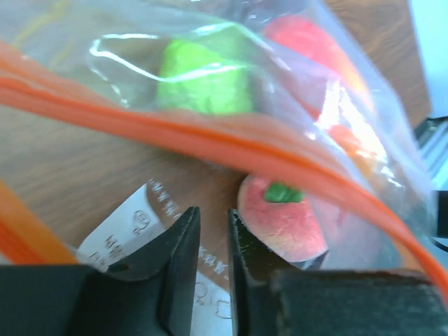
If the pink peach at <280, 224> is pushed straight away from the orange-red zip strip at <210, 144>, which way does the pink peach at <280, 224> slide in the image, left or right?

right

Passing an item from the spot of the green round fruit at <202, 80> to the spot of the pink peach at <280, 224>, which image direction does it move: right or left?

right

